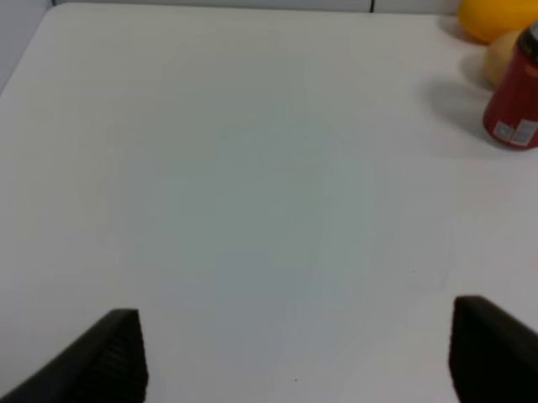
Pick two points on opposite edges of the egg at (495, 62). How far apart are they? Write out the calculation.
Real size ~ 5.4 cm
Edges: (489, 81), (506, 33)
Apparent size = sqrt((506 - 489)**2 + (81 - 33)**2) = 51 px
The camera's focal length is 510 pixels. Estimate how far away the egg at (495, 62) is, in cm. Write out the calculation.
Distance = focal length * real size / apparent size = 510 * 5.4 / 51 = 54.0 cm
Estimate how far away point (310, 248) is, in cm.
41.2
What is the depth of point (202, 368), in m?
0.347
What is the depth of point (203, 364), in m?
0.349
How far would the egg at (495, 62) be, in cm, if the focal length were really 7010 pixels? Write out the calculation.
Distance = focal length * real size / apparent size = 7010 * 5.4 / 51 = 742.2 cm
